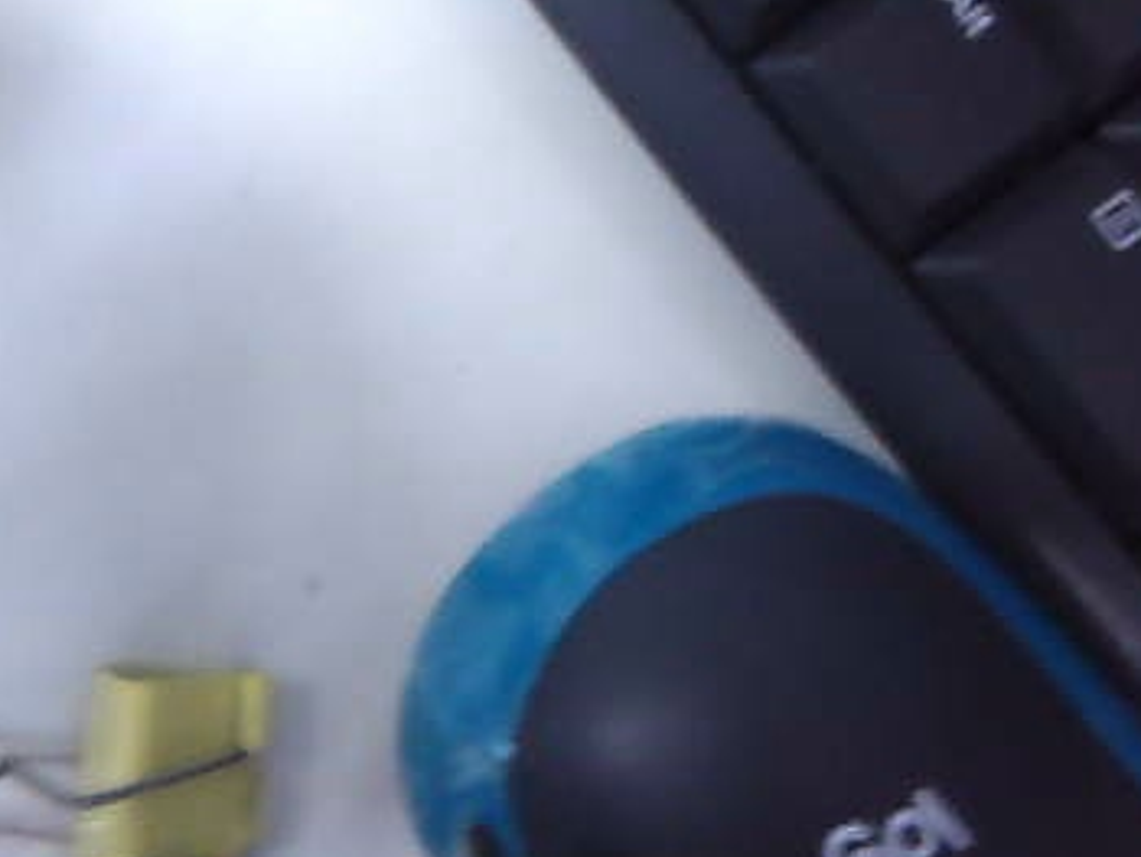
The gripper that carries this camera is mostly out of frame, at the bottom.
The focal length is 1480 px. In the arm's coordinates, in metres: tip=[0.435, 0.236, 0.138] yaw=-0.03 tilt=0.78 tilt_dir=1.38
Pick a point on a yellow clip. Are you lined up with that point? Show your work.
Yellow clip: pixel (151, 725)
Going straight down, the gripper lands at: (204, 771)
Gap right in the image ≈ -0.005 m
Gap up in the image ≈ 0.005 m
Image right, in the arm's axes = (cos(yaw), sin(yaw)) = (cos(-0.03), sin(-0.03)) = (1.000, -0.030)
Image up, in the arm's axes = (-sin(yaw), cos(yaw)) = (0.030, 1.000)
Move = gap right × image right + gap up × image up = -0.005 × (1.000, -0.030) + 0.005 × (0.030, 1.000) = (-0.005, 0.005) m
New position = tip + move = (0.435, 0.236) + (-0.005, 0.005) = (0.430, 0.241) m
Length of the move = √((-0.005)² + 0.005²) = 0.007 m
Lined up (within 0.02 m)? 0.007 < 0.02, so yes
